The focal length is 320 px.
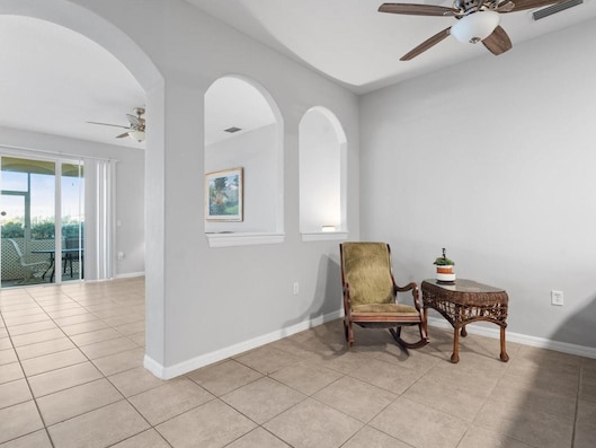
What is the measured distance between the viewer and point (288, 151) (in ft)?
10.5

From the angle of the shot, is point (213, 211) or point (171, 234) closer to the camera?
point (171, 234)

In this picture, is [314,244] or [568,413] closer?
[568,413]

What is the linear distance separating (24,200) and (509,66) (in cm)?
724

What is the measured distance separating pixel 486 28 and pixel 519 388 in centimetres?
231

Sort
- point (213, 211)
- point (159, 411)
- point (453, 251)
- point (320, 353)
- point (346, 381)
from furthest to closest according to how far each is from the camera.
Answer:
point (213, 211), point (453, 251), point (320, 353), point (346, 381), point (159, 411)

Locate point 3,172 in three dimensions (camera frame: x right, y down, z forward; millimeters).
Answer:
(-4966, -873, 5286)

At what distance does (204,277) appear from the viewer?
2.48 meters

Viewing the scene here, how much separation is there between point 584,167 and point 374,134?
2.02 meters

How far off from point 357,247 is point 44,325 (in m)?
3.47

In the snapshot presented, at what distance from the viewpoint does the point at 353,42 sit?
2.95 m

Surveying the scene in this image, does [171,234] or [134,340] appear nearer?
[171,234]

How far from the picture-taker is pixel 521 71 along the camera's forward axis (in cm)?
305

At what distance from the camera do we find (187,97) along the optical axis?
2383mm

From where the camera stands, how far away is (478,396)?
2.07 meters

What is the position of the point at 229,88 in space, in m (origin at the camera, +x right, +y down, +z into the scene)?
(-0.86, -1.67, 3.98)

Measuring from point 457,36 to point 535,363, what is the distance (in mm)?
2486

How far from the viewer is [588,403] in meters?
2.00

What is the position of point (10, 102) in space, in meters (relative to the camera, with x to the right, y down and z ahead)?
(-3.81, -1.61, 4.17)

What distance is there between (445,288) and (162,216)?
232 cm

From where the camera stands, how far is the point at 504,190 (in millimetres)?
3126

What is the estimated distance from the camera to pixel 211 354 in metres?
2.51

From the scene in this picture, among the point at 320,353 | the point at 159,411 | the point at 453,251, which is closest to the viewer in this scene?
the point at 159,411
